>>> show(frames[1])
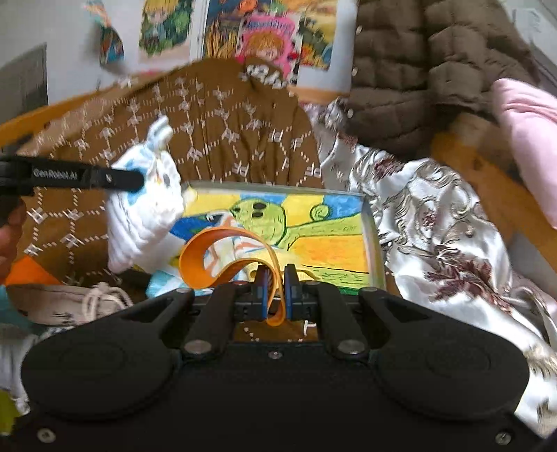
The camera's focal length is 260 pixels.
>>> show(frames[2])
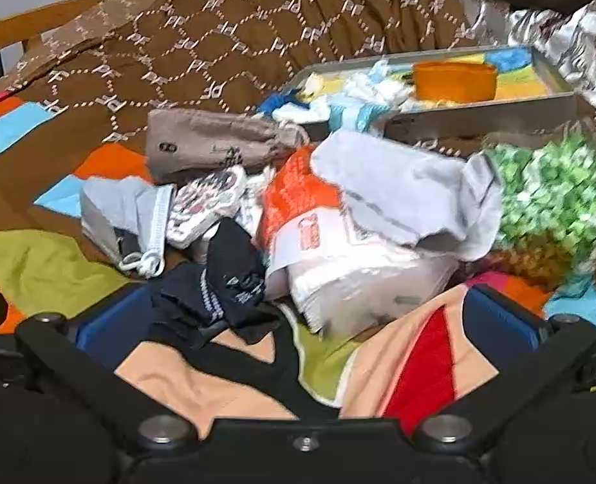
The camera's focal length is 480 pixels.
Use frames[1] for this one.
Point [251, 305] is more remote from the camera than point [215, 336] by thirty-five millimetres.
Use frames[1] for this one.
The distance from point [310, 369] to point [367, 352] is sixteen millimetres.
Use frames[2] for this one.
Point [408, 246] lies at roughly two hundred sixty-three millimetres from the camera.
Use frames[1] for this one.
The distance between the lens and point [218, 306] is eighty-two millimetres.
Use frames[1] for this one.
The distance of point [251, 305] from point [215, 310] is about twenty millimetres.
